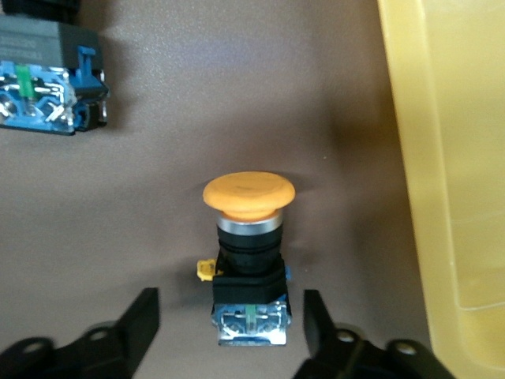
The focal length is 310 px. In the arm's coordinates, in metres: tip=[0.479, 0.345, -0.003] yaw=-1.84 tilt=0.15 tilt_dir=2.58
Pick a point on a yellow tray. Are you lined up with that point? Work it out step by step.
Yellow tray: pixel (444, 43)
Going straight down, the gripper lands at: (234, 301)
Offset right in the picture ≈ 0.092 m
Offset up in the picture ≈ 0.126 m
Picture right, in the arm's axes = (cos(yaw), sin(yaw)) = (cos(-1.84), sin(-1.84)) = (-0.266, -0.964)
Picture up, in the arm's axes = (-sin(yaw), cos(yaw)) = (0.964, -0.266)
Move = offset right * picture right + offset up * picture up = 0.092 * (-0.266, -0.964) + 0.126 * (0.964, -0.266) = (0.097, -0.122) m
New position = tip + move = (0.479, 0.345) + (0.097, -0.122) = (0.576, 0.223) m
Distance to move = sqrt(0.097^2 + (-0.122)^2) = 0.156 m
Lined up (within 0.02 m)? 0.156 >= 0.02, so no
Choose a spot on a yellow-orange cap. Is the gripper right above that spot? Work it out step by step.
Yellow-orange cap: pixel (249, 195)
Going straight down, the gripper lands at: (234, 301)
Offset right in the picture ≈ 0.011 m
Offset up in the picture ≈ 0.066 m
Picture right, in the arm's axes = (cos(yaw), sin(yaw)) = (cos(-1.84), sin(-1.84)) = (-0.266, -0.964)
Picture up, in the arm's axes = (-sin(yaw), cos(yaw)) = (0.964, -0.266)
Move = offset right * picture right + offset up * picture up = 0.011 * (-0.266, -0.964) + 0.066 * (0.964, -0.266) = (0.061, -0.028) m
New position = tip + move = (0.479, 0.345) + (0.061, -0.028) = (0.540, 0.317) m
Distance to move = sqrt(0.061^2 + (-0.028)^2) = 0.067 m
Lined up (within 0.02 m)? 0.067 >= 0.02, so no
